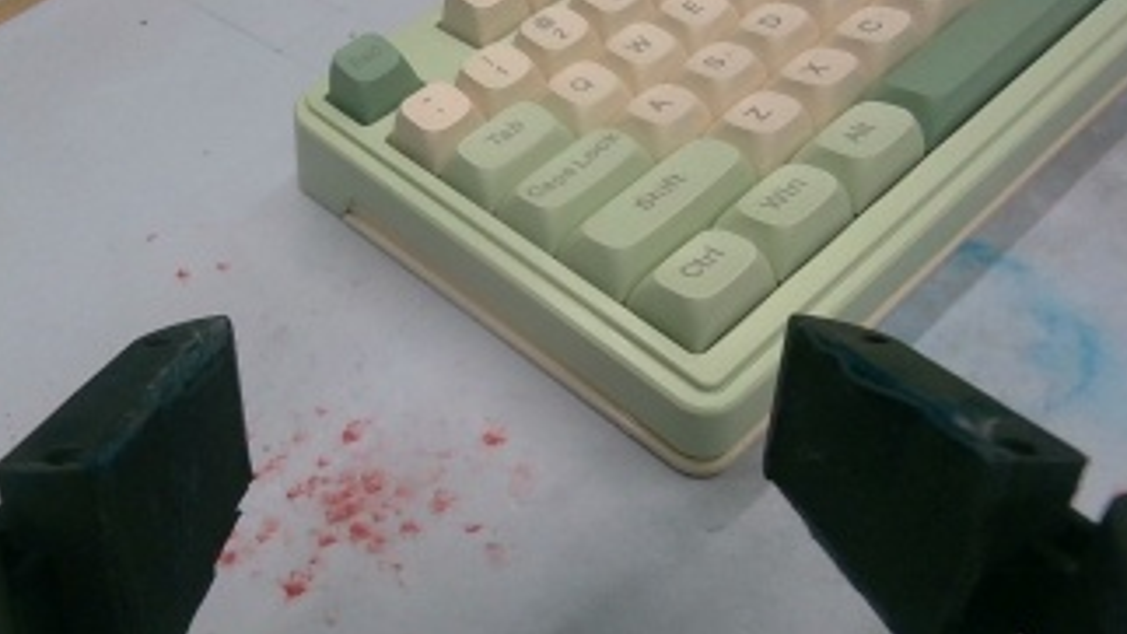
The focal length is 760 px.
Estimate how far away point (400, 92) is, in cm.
18.6
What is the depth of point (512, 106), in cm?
17.1
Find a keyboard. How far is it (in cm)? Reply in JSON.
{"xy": [663, 169], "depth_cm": 15.3}
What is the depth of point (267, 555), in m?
0.155
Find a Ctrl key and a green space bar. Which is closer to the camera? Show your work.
Ctrl key: at (372, 78), depth ≈ 18.1 cm
Green space bar: at (1006, 29), depth ≈ 16.0 cm
Depths: 16.0 < 18.1
Answer: green space bar
